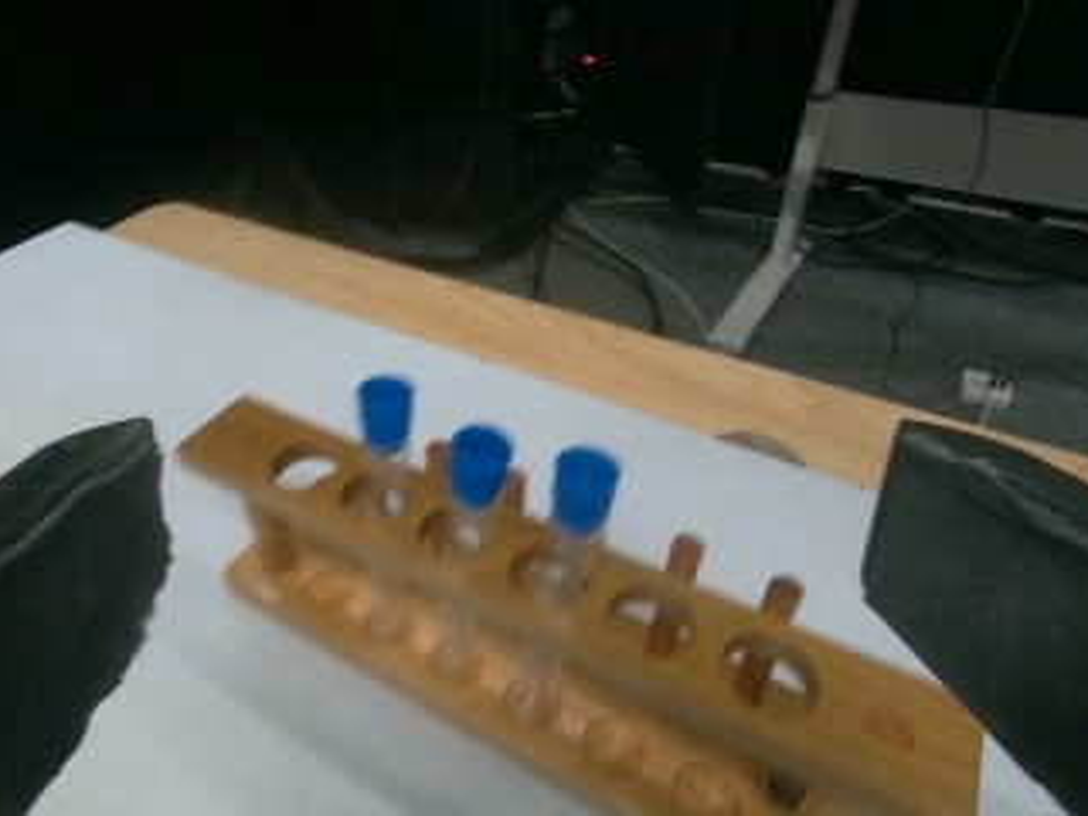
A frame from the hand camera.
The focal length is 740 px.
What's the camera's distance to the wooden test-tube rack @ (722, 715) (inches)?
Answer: 6.9
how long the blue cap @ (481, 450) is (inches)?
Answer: 0.8
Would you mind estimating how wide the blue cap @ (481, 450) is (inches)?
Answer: 0.6
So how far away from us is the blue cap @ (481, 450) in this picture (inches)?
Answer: 7.5
